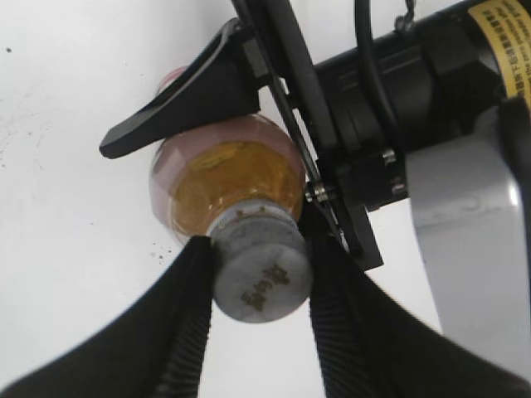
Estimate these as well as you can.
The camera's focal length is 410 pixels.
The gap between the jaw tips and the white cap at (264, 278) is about 1 cm.
